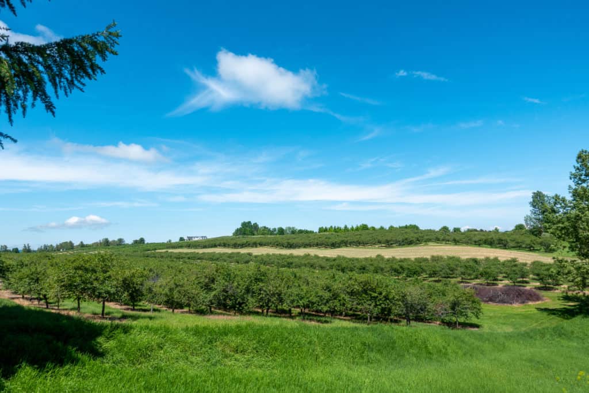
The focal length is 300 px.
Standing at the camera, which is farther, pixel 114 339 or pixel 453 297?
pixel 453 297

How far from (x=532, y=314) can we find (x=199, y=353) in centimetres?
5659

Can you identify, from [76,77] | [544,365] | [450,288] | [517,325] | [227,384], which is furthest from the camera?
[450,288]

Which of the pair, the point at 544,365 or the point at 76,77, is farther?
the point at 544,365

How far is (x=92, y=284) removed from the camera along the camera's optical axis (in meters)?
39.7

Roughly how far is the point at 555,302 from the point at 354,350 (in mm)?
62080

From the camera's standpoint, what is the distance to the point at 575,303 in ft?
171

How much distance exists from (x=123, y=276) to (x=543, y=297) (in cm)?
8134

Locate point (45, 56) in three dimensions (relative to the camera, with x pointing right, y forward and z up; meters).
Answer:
(-5.52, 6.55, 3.12)

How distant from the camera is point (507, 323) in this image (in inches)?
1826

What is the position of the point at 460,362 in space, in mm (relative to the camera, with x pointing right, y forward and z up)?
(9717, 17281, -9734)

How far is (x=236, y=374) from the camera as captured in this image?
10.1 meters

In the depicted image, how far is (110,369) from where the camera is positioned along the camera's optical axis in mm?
9438

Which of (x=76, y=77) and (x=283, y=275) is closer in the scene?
(x=76, y=77)

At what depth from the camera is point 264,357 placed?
44.7ft

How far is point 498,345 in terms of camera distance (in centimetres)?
2325

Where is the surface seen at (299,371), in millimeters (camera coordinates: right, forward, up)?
(219, 11828, -7031)

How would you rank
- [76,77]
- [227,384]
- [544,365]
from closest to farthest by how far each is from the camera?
[76,77], [227,384], [544,365]

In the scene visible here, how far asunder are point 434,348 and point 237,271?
4905 centimetres

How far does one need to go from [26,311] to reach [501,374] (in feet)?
78.0

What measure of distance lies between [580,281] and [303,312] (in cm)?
4027

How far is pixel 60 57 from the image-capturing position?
6.81 metres

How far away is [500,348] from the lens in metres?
22.5
